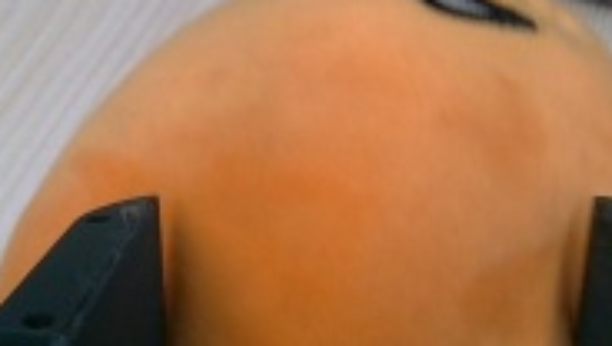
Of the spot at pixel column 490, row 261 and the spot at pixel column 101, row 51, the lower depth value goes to the spot at pixel column 490, row 261.
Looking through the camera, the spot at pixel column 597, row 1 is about 26.8 cm away.
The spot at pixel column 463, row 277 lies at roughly 9.0 cm from the camera.
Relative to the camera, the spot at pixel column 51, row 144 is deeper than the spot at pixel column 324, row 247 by 15.2 cm.
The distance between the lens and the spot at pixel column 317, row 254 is 9.1 cm.
